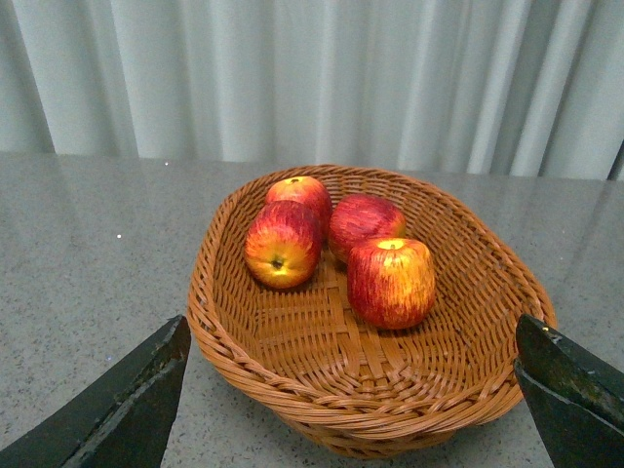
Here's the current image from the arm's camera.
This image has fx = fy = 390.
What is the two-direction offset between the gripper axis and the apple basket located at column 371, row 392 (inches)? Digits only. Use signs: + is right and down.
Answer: (1.2, 5.6)
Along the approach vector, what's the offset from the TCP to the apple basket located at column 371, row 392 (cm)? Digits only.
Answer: 9.0
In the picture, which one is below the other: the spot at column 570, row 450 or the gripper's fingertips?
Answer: the spot at column 570, row 450
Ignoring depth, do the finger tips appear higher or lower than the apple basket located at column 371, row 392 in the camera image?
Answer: higher
